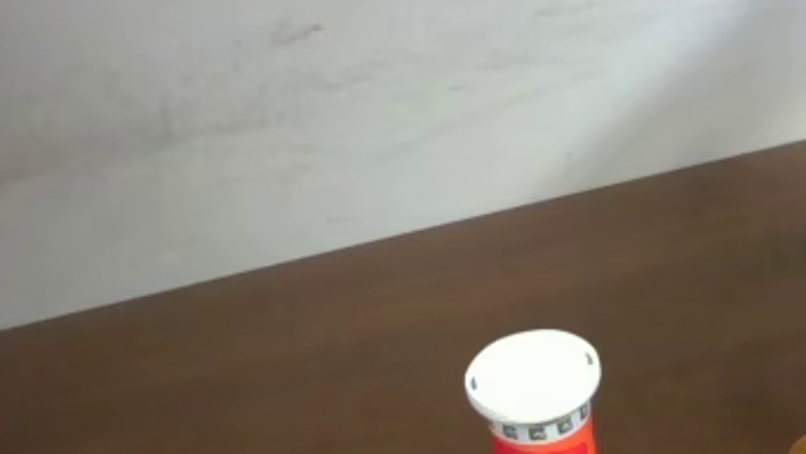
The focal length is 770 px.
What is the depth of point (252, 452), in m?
0.41
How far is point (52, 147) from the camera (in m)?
0.56
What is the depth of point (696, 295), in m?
0.46
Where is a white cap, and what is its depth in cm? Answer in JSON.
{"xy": [534, 372], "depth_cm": 18.3}
